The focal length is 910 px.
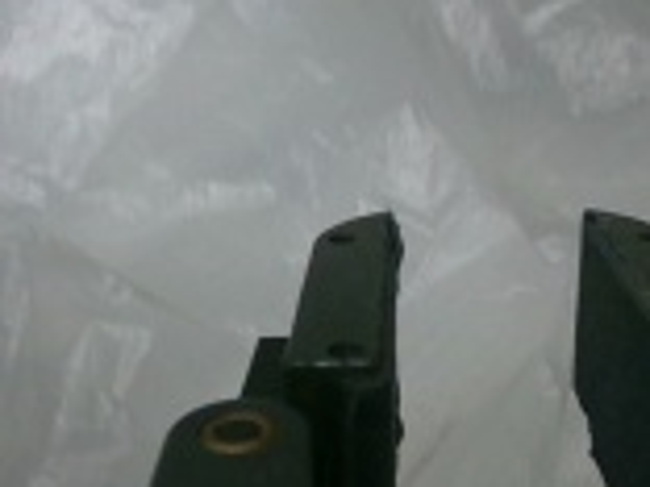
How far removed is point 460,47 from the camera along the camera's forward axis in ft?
0.59

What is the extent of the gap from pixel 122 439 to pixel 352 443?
0.10m

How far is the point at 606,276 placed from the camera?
93 mm

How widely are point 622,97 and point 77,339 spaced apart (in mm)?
113

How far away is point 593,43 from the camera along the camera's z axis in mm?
175

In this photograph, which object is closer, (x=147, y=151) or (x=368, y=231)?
(x=368, y=231)

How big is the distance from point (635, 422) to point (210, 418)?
40mm

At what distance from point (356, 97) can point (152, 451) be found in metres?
0.08

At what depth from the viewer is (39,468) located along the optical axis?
0.531 feet

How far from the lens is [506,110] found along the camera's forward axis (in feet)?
0.57

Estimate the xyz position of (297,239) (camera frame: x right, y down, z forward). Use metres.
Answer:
(-0.005, -0.001, 0.173)

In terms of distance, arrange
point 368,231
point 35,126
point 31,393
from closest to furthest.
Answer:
point 368,231 → point 31,393 → point 35,126

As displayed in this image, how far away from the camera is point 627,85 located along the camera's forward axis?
0.17 meters

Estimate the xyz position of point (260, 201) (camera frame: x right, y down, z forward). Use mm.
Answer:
(-12, -8, 176)

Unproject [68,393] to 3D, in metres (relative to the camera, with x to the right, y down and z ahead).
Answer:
(-0.045, 0.027, 0.168)

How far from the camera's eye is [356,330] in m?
0.08

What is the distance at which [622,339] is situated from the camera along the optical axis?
87mm

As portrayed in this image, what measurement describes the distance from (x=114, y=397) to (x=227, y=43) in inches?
2.92

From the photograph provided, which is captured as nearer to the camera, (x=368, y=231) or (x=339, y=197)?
(x=368, y=231)

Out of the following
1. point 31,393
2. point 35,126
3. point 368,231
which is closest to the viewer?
point 368,231

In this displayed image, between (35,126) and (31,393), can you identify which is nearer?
(31,393)

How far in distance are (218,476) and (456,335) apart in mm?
98

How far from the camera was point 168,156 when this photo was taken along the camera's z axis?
18.2 cm
